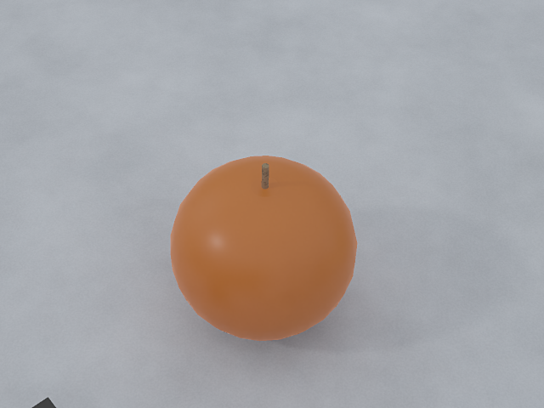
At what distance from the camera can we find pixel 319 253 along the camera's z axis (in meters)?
0.27

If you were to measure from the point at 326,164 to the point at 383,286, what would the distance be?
7.7 cm

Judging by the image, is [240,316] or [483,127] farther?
[483,127]

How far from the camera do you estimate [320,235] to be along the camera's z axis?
268 mm

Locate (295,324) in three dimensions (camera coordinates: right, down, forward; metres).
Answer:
(0.008, 0.043, 0.276)

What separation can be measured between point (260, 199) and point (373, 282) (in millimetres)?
83

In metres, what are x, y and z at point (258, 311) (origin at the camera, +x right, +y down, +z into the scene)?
(-0.005, 0.037, 0.267)

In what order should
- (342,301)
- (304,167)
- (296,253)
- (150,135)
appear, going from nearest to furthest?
(296,253)
(304,167)
(342,301)
(150,135)

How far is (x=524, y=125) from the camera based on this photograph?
0.40m

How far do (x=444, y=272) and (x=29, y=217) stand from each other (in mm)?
186

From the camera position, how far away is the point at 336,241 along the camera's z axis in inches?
10.71

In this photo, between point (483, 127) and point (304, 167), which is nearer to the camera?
point (304, 167)

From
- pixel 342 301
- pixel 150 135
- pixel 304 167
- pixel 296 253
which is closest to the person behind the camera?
pixel 296 253

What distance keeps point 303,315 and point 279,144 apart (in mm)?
132

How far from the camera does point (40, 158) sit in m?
0.38

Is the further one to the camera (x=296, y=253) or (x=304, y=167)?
(x=304, y=167)

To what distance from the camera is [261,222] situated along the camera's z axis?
0.864 feet

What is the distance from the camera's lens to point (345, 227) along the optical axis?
279 mm

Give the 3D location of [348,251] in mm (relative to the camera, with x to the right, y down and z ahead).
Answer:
(27, 17, 278)

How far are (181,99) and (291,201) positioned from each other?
0.524 ft

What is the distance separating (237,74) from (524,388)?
22.5cm

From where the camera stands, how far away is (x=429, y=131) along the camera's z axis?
39.6cm

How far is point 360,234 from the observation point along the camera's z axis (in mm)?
346
